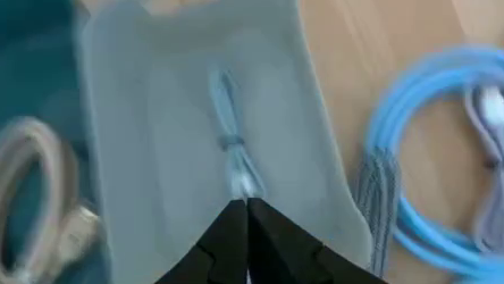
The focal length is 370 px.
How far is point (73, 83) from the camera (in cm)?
32.9
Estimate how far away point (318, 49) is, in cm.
27.8
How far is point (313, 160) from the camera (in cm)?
25.8
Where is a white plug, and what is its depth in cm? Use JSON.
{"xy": [495, 111], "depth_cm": 21.9}
